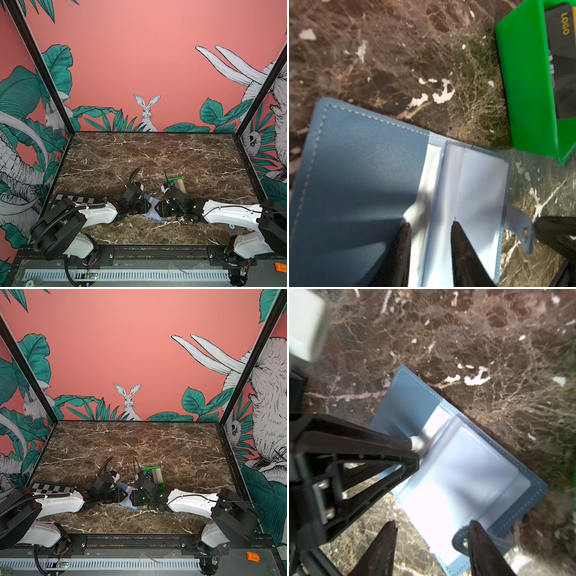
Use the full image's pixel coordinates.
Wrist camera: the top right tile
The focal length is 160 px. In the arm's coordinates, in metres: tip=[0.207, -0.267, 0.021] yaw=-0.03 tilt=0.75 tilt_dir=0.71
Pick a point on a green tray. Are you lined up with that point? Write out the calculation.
Green tray: pixel (525, 86)
Where the gripper would land if it went straight down: (419, 225)
Error right in the picture ~ 0.090 m
Error up in the picture ~ 0.092 m
Picture right, in the arm's axes = (cos(yaw), sin(yaw)) = (cos(-0.03), sin(-0.03)) = (1.000, -0.030)
Picture up, in the arm's axes = (-sin(yaw), cos(yaw)) = (0.030, 1.000)
Move = error right * picture right + error up * picture up = 0.090 * (1.000, -0.030) + 0.092 * (0.030, 1.000) = (0.093, 0.089) m
Target = tip + move = (0.207, -0.267) + (0.093, 0.089) = (0.300, -0.178) m
Length of the move = sqrt(0.093**2 + 0.089**2) = 0.129 m
Lined up (within 0.02 m)? 0.129 >= 0.02, so no
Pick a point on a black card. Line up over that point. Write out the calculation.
Black card: pixel (562, 62)
Where the gripper would land if it went straight down: (419, 225)
Error right in the picture ~ 0.119 m
Error up in the picture ~ 0.112 m
Picture right, in the arm's axes = (cos(yaw), sin(yaw)) = (cos(-0.03), sin(-0.03)) = (1.000, -0.030)
Picture up, in the arm's axes = (-sin(yaw), cos(yaw)) = (0.030, 1.000)
Move = error right * picture right + error up * picture up = 0.119 * (1.000, -0.030) + 0.112 * (0.030, 1.000) = (0.122, 0.108) m
Target = tip + move = (0.207, -0.267) + (0.122, 0.108) = (0.329, -0.159) m
Length of the move = sqrt(0.122**2 + 0.108**2) = 0.163 m
Lined up before moving (within 0.02 m)? 0.163 >= 0.02, so no
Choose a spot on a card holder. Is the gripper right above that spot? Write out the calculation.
Card holder: pixel (357, 174)
Where the gripper would land if it went straight down: (419, 225)
Error right in the picture ~ -0.037 m
Error up in the picture ~ 0.035 m
Picture right, in the arm's axes = (cos(yaw), sin(yaw)) = (cos(-0.03), sin(-0.03)) = (1.000, -0.030)
Picture up, in the arm's axes = (-sin(yaw), cos(yaw)) = (0.030, 1.000)
Move = error right * picture right + error up * picture up = -0.037 * (1.000, -0.030) + 0.035 * (0.030, 1.000) = (-0.036, 0.036) m
Target = tip + move = (0.207, -0.267) + (-0.036, 0.036) = (0.171, -0.231) m
Length of the move = sqrt((-0.036)**2 + 0.036**2) = 0.051 m
Lined up (within 0.02 m)? 0.051 >= 0.02, so no
